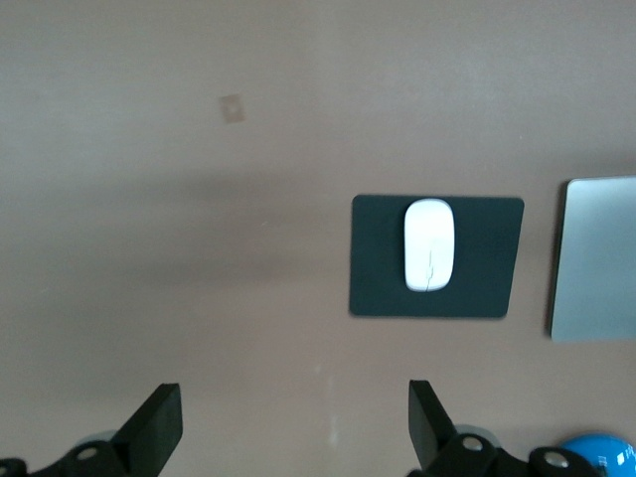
Between the spot at [431, 172] and the spot at [596, 346], what's the distance?
A. 0.332 metres
B. 0.557 metres
A. 0.332 metres

Using depth, how far is the spot at [485, 74] from the spot at [199, 377]?
A. 0.522 metres
B. 0.304 metres
C. 1.539 metres
D. 0.897 metres
A. 0.522 metres

Depth order question: does the spot at [497, 198] come after the spot at [199, 377] going away from the camera?
A. No
B. Yes
A. No

The spot at [603, 163] or the spot at [596, 346], farther from camera?
A. the spot at [596, 346]
B. the spot at [603, 163]
A. the spot at [596, 346]

Give me the range from the camera to the spot at [431, 172].
A. 0.123 metres
B. 0.236 metres
C. 0.450 metres
C. 0.450 metres

How far is it from the spot at [603, 163] over to the spot at [497, 198]?
A. 0.041 metres
B. 0.071 metres
C. 0.023 metres
D. 0.125 metres
D. 0.125 metres

Estimate the distance from the camera to the spot at [485, 74].
A. 0.229 metres
B. 0.126 metres
C. 0.417 metres
D. 0.069 metres
C. 0.417 metres

How far from the camera would you say the spot at [311, 203] is?
A. 0.464 metres
B. 0.215 metres
C. 0.046 metres
D. 0.100 metres
A. 0.464 metres

